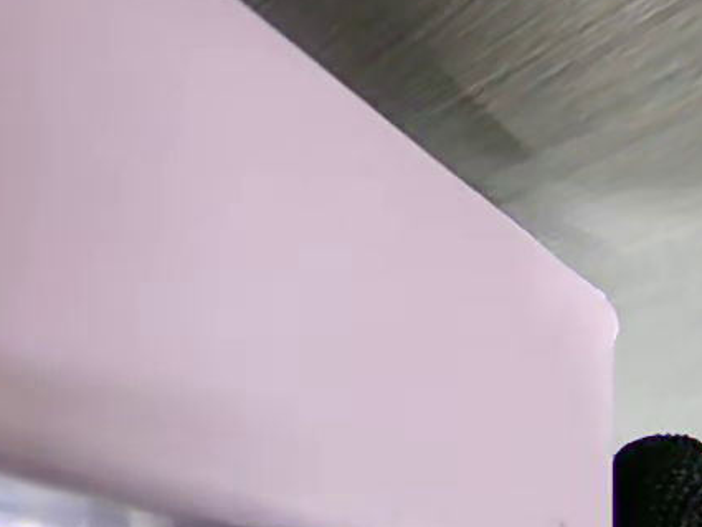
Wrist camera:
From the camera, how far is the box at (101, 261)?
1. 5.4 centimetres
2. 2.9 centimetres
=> 1
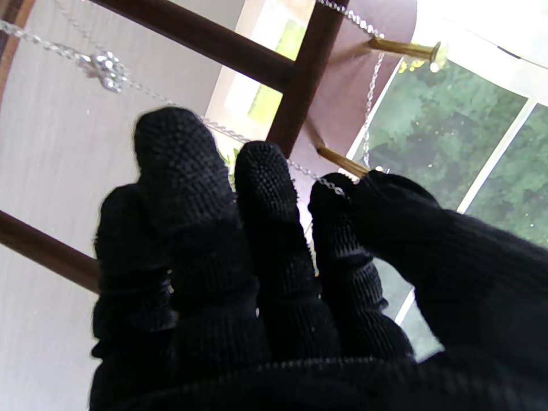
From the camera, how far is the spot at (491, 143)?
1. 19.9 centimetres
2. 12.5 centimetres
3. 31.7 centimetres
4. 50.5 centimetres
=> 4
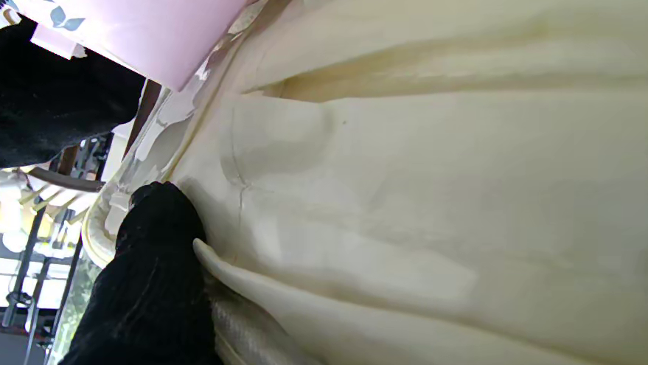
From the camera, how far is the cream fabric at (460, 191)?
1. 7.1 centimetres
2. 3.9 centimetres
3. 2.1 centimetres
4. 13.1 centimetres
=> 1
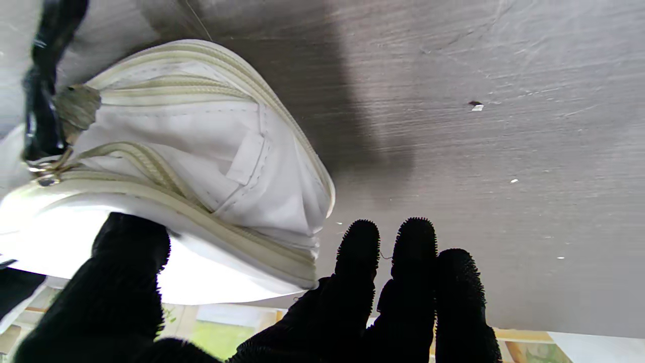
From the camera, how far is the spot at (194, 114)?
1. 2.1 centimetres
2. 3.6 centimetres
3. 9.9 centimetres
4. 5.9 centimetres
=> 3
